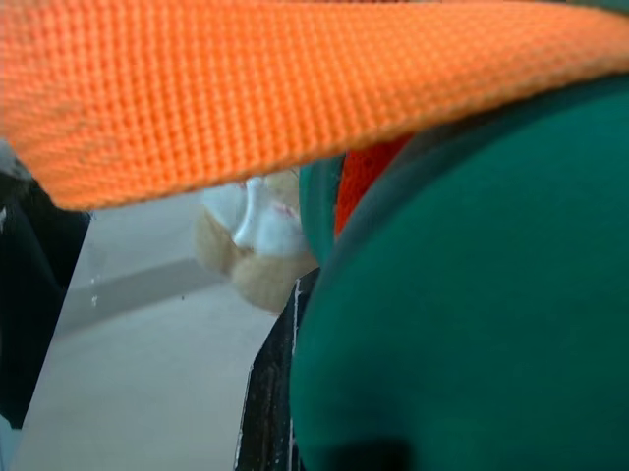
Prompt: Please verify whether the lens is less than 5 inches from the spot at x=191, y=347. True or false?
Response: false

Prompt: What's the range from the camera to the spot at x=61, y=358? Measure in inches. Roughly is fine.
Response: approx. 13 inches

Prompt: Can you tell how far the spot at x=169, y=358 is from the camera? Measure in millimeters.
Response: approx. 303 millimeters

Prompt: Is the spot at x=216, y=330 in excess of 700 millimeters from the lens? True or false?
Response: false

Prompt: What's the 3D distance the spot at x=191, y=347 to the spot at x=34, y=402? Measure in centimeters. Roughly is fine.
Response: approx. 12 centimeters

